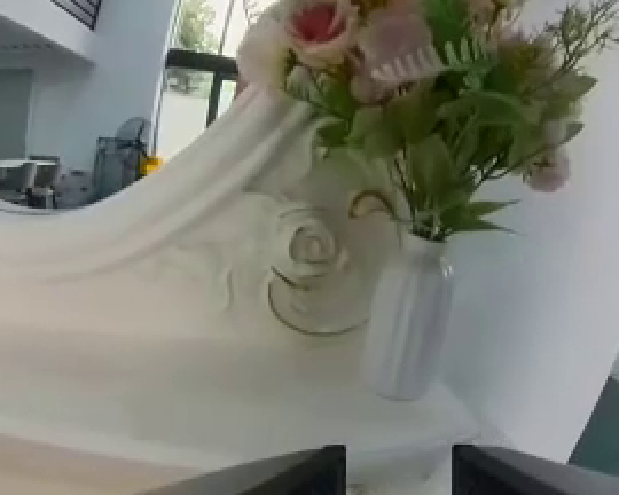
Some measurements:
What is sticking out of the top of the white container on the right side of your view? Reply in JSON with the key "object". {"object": "bouquet of flowers"}
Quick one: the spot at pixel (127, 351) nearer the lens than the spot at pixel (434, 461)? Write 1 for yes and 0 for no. 0
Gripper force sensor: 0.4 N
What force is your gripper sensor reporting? My gripper force sensor reads 0.4 N.
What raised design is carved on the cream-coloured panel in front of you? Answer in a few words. A rose-like swirl
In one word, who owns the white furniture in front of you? Unknown
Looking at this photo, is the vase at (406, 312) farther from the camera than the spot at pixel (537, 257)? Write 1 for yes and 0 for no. 0
